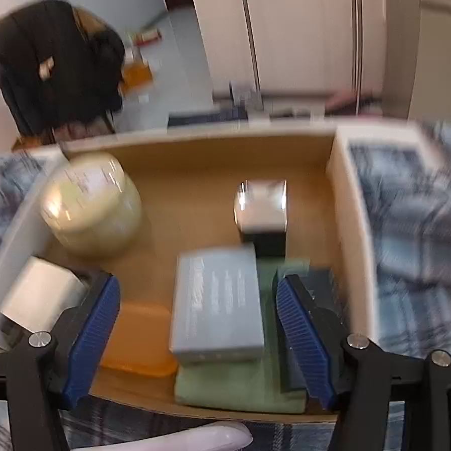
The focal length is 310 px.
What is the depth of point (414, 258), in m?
0.16
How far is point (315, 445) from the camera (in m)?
0.12
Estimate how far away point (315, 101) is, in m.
1.52
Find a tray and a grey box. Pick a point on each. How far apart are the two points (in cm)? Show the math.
Tray: pixel (346, 226), depth ≈ 17.6 cm
Grey box: pixel (217, 306), depth ≈ 15.4 cm
Difference in the image plane ≈ 9.1 cm
Depth difference = 17.6 - 15.4 = 2.2 cm
Straight-line distance = √(difference in the image plane² + depth difference²) = √(9.1² + 2.2²) = 9.4 cm
